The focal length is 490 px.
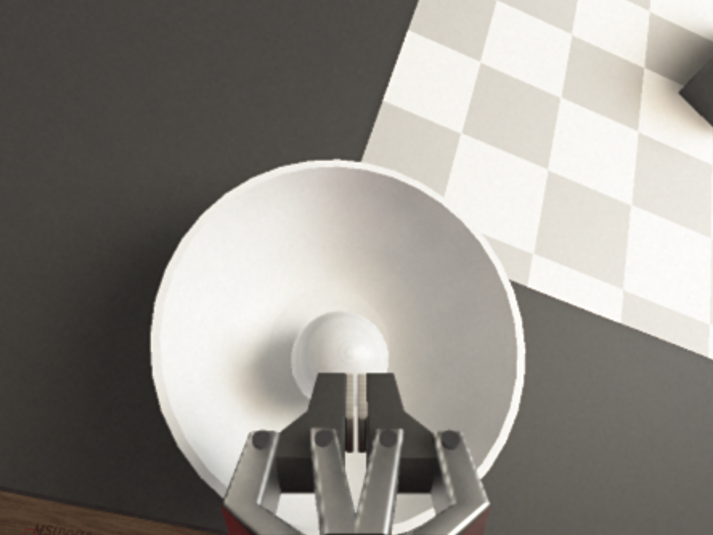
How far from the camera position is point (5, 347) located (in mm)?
199

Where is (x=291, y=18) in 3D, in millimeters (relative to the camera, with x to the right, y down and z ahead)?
(-38, -145, 283)

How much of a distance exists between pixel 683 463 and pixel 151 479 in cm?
25.5

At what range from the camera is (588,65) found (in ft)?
1.074

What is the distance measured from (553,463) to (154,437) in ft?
0.596

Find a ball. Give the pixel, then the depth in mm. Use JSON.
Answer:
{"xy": [338, 349], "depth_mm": 185}

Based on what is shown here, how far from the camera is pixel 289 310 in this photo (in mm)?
225

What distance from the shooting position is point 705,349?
0.912 ft

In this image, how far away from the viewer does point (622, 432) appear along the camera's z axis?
0.251 meters

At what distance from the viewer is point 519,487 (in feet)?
0.756

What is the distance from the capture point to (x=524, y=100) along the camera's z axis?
30.4 centimetres

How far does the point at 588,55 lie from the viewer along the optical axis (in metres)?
0.330

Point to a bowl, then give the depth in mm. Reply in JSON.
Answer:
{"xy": [310, 269], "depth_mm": 232}

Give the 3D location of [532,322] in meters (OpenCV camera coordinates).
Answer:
(0.092, 0.028, 0.259)
